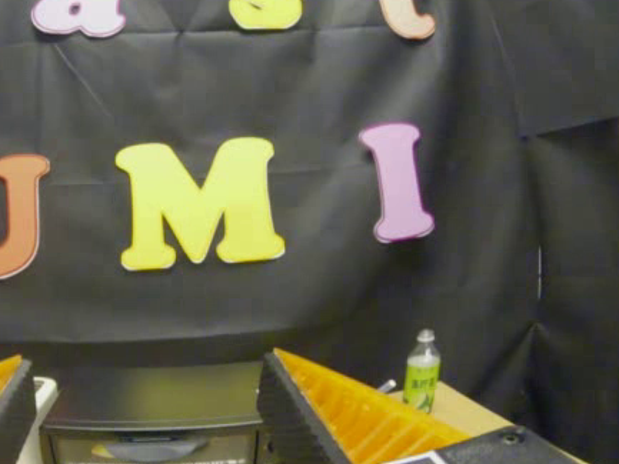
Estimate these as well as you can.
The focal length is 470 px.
Which is more close to camera, the small green bottle at (423, 371) or the dark toaster oven at (155, 436)?
A) the small green bottle B) the dark toaster oven
-> B
What depth does the camera see point (218, 416) at?
A) 38.5 inches B) 20.9 inches
-> B
How far from point (345, 23) is the dark toaster oven at (155, 436)?
A) 45.0 inches B) 28.7 inches
-> A
Can you tell me whether point (125, 210) or point (345, 23) is closer to the camera?
A) point (125, 210) B) point (345, 23)
-> A
